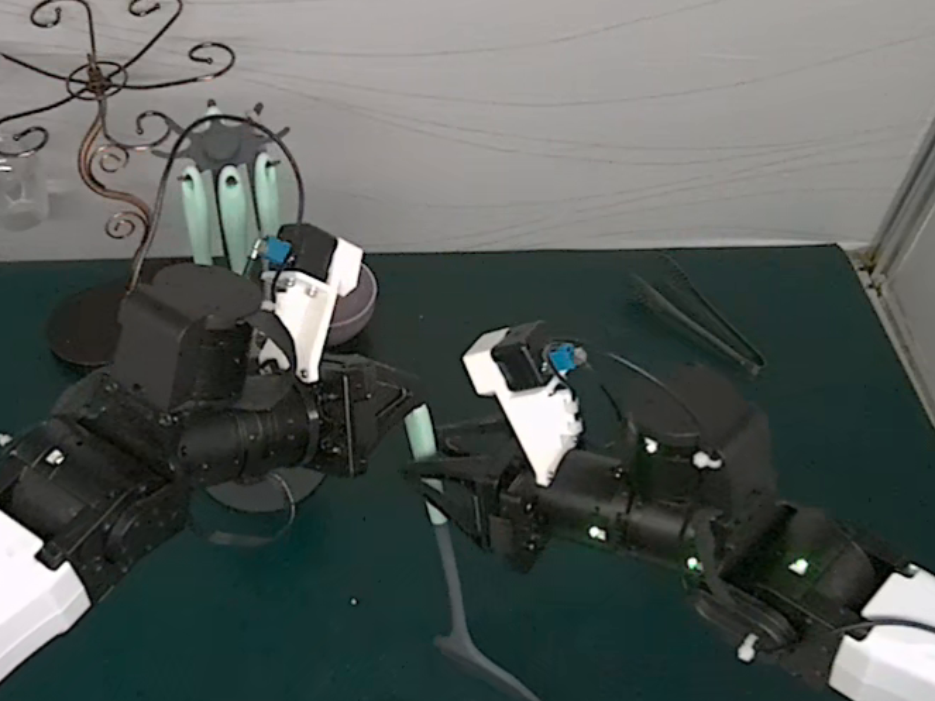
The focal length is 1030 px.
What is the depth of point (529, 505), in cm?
61.7
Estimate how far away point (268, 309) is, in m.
0.604
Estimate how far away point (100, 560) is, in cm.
49.6
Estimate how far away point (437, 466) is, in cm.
65.2
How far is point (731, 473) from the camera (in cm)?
51.9
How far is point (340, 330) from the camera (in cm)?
104.9
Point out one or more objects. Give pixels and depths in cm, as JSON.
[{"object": "clear wine glass", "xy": [3, 181], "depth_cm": 100.7}, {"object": "black tongs", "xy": [726, 342], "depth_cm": 115.9}]
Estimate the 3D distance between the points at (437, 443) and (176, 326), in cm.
26.2
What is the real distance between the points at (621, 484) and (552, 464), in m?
0.042
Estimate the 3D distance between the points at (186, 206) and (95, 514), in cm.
32.4
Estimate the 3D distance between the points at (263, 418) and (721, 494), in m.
0.250
